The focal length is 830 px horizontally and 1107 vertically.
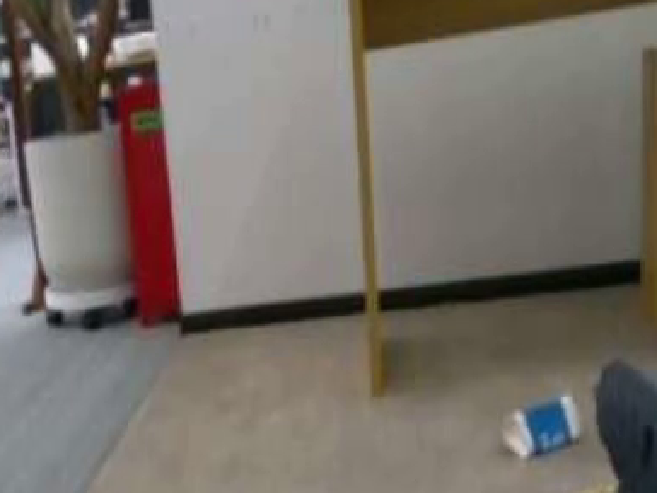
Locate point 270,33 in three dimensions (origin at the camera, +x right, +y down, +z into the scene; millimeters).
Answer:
(-156, -399, 2179)

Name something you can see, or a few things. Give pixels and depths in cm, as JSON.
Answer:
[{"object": "blue-white carton", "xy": [541, 423], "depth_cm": 135.6}]

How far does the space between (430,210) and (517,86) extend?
0.30 metres

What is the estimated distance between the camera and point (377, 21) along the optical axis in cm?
193.1

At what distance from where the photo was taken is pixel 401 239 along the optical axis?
2.24m

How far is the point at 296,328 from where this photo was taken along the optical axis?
2131 millimetres

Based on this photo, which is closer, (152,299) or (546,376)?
(546,376)

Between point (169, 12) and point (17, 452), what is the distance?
0.98 m

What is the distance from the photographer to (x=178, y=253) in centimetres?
225.4

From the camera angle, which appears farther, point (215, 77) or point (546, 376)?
point (215, 77)

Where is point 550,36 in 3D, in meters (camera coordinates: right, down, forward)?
(0.526, -0.373, 2.188)

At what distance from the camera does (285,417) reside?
1.59m

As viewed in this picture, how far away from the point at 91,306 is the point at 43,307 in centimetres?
30.2

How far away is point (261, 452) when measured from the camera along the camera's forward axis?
1451mm

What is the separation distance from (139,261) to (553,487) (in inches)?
57.13

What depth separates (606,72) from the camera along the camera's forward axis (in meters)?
2.19

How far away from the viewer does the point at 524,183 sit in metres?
2.22
